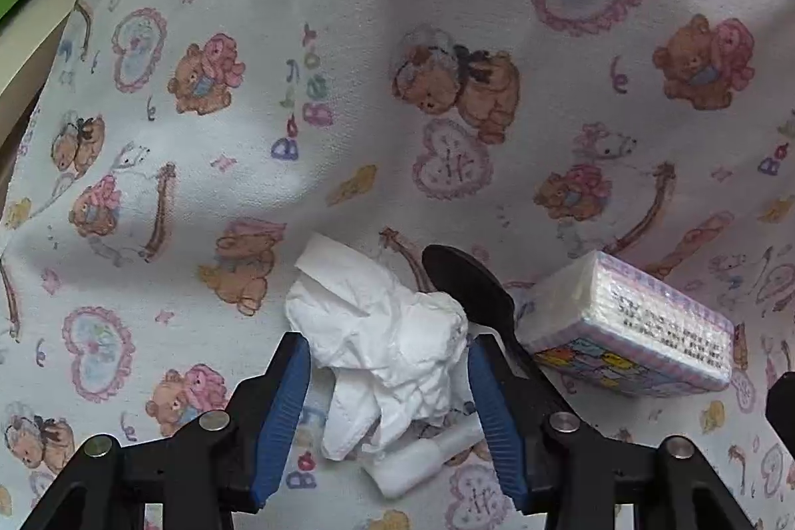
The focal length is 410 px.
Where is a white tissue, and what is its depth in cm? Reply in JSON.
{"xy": [393, 344], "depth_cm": 12.2}
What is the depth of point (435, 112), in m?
0.114
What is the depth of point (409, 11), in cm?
9.3
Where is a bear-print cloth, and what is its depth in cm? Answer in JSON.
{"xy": [638, 37], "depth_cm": 7.9}
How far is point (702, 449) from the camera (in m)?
0.134
